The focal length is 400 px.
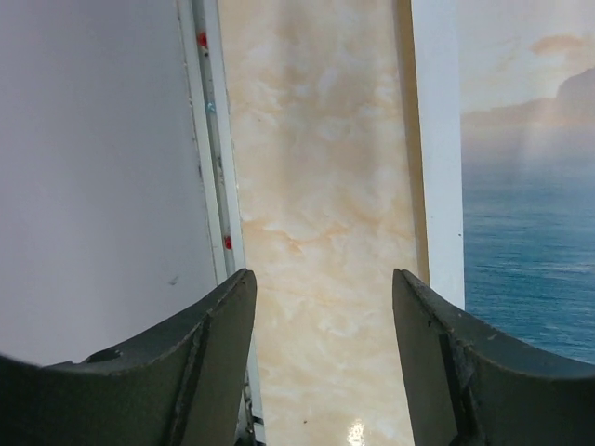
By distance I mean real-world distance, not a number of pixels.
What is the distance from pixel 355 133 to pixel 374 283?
0.08 metres

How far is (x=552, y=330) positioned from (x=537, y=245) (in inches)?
1.78

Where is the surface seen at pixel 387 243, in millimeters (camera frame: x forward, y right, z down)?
(206, 47, 11)

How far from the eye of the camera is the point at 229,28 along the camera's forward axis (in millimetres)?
197

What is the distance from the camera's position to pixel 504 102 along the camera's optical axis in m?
0.16

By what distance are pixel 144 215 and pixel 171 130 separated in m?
0.06

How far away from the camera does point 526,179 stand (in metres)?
0.17

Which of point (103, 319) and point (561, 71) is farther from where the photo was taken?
point (103, 319)

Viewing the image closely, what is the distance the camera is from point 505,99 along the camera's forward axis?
15.9 centimetres

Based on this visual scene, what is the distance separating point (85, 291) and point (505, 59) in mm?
226

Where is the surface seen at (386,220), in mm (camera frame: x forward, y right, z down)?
(201, 45, -1)

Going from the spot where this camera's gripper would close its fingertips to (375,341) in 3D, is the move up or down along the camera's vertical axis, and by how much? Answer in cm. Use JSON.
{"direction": "down", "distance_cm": 5.0}

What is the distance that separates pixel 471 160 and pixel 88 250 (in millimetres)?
195

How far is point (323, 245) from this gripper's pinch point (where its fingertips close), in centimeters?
7.5

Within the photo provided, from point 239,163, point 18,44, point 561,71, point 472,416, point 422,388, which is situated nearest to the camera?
point 472,416

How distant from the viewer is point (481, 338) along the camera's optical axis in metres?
0.08

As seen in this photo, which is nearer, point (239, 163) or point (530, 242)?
point (530, 242)

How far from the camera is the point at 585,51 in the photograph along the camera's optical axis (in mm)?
141

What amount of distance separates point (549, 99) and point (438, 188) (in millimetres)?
57

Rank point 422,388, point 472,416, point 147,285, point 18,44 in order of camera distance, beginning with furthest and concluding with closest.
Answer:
point 147,285 → point 18,44 → point 422,388 → point 472,416

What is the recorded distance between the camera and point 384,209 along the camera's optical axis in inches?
7.86

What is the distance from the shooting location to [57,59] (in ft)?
0.61

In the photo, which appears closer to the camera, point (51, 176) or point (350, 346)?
point (51, 176)

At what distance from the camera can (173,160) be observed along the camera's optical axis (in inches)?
10.65

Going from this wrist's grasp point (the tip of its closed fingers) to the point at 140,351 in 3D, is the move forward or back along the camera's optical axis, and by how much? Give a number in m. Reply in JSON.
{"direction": "back", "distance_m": 0.075}

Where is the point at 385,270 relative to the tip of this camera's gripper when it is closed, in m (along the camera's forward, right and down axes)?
(0.063, 0.037, 0.006)

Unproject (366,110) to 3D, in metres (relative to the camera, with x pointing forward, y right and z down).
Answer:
(0.185, 0.032, -0.052)
